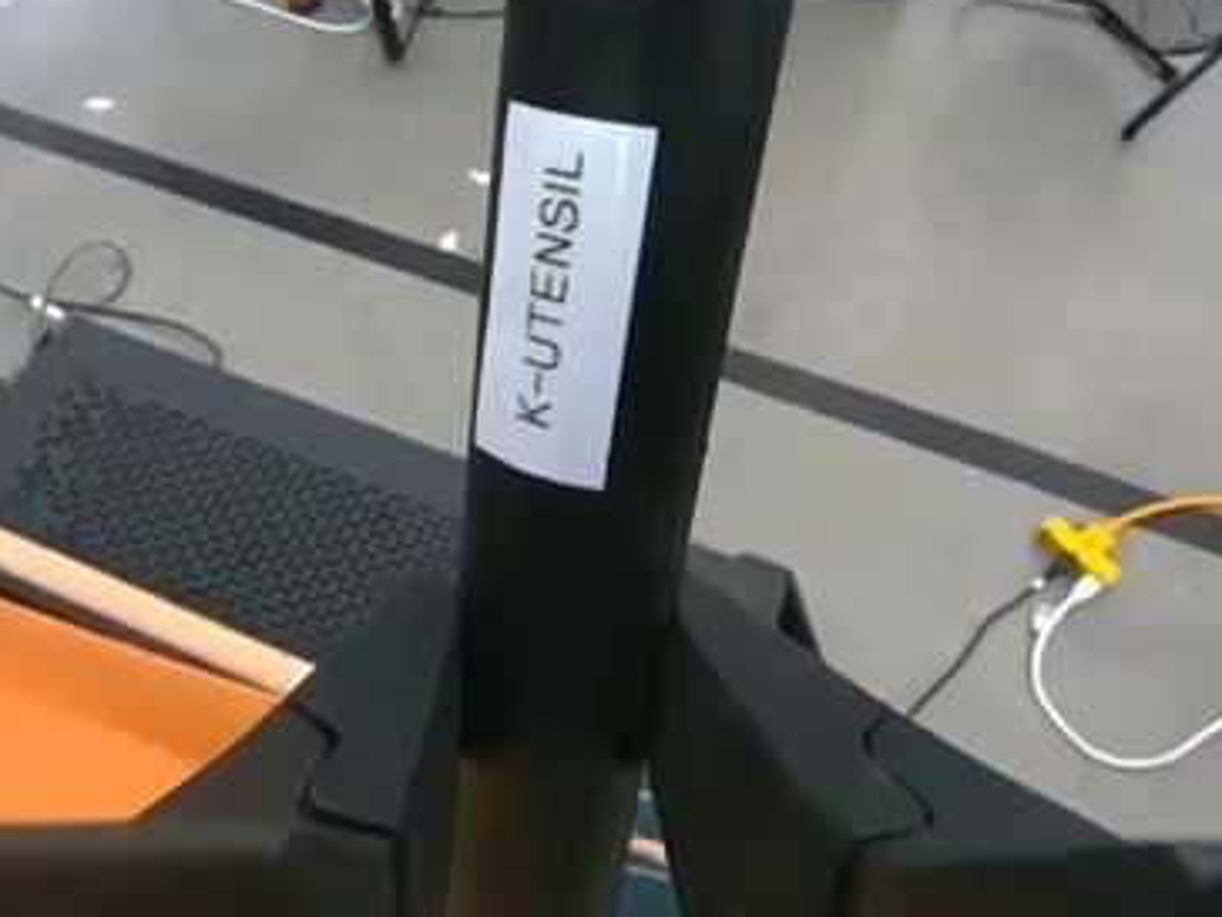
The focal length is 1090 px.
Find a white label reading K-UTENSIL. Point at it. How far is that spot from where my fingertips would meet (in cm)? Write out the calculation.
Where the fingertips would meet: at (571, 614), depth: about 10.9 cm
White label reading K-UTENSIL: at (579, 166), depth: about 7.7 cm
Forward = object depth - fingertip depth = 7.7 - 10.9 = -3.2 cm
Right of the fingertips: about -0.3 cm
Down from the fingertips: about -3.7 cm
Distance = sqrt(forward^2 + right^2 + down^2) = sqrt((-3.2)^2 + (-0.3)^2 + (-3.7)^2) = 4.9 cm
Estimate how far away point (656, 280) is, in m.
0.079
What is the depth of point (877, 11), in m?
2.288
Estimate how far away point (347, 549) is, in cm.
63.9
